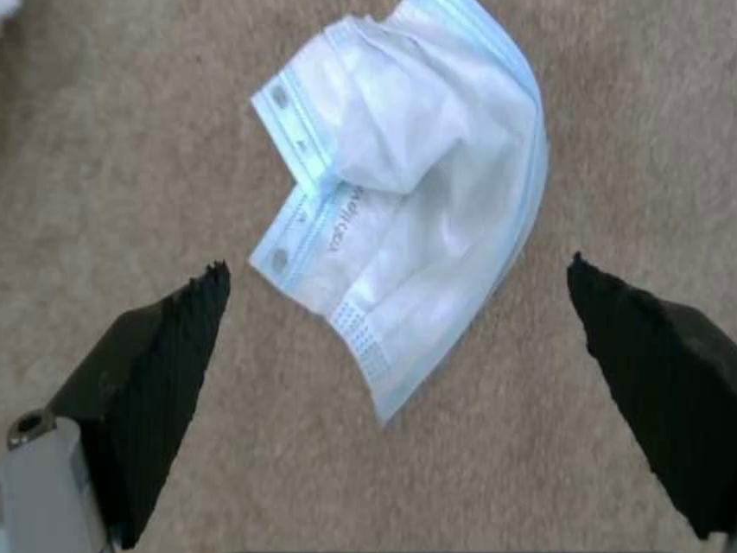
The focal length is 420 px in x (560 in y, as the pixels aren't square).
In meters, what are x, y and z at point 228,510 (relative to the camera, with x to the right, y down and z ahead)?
(-0.055, 0.069, 0.164)

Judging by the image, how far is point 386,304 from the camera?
0.522 ft

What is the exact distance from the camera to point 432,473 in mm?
167

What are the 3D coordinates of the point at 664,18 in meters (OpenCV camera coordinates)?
(0.132, -0.086, 0.189)

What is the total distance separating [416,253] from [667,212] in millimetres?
113

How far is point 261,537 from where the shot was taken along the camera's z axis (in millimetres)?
163

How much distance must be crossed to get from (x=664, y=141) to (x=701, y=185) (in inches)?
0.83

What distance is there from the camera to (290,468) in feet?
0.545

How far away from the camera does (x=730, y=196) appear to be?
18.3 cm

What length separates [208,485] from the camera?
0.542ft

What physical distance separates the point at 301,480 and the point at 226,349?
4.9 centimetres

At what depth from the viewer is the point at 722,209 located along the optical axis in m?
0.182

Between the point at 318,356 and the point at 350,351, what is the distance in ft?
0.043

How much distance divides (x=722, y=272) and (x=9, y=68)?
310 millimetres

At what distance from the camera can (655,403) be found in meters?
0.089

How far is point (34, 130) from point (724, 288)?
29.6 centimetres

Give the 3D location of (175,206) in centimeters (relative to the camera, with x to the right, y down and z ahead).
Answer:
(-8.1, -2.2, 17.6)

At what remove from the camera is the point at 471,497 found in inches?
6.55
